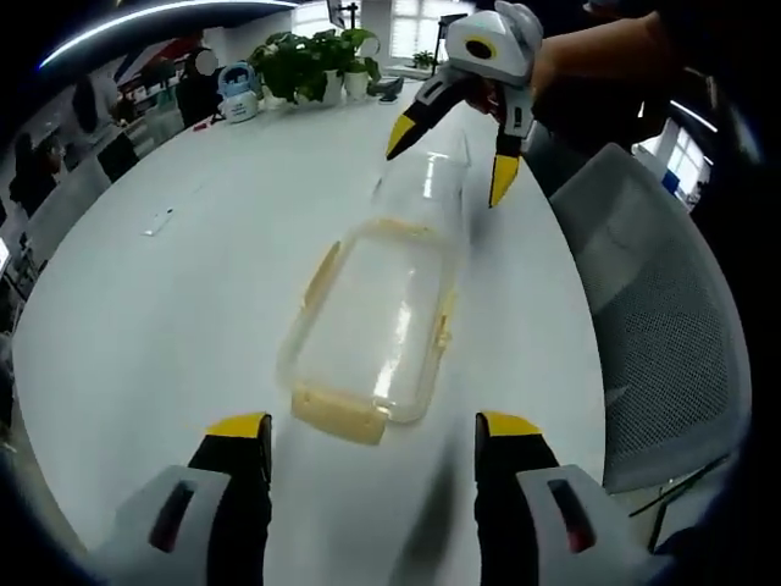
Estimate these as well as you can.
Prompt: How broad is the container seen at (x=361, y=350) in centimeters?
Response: 12.1 cm

